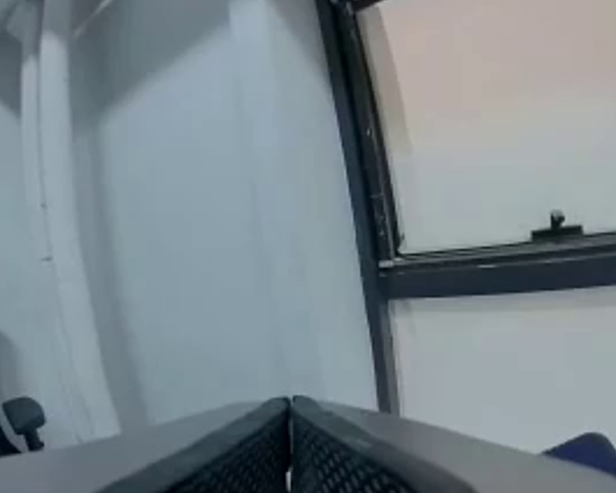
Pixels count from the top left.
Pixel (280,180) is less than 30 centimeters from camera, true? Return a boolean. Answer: False
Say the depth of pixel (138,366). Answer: 107.3 centimeters
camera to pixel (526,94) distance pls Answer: 69.8 centimeters
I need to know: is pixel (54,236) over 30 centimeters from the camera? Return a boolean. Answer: True
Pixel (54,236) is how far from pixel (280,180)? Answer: 64.2 centimeters
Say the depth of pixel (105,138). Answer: 98.2 centimeters
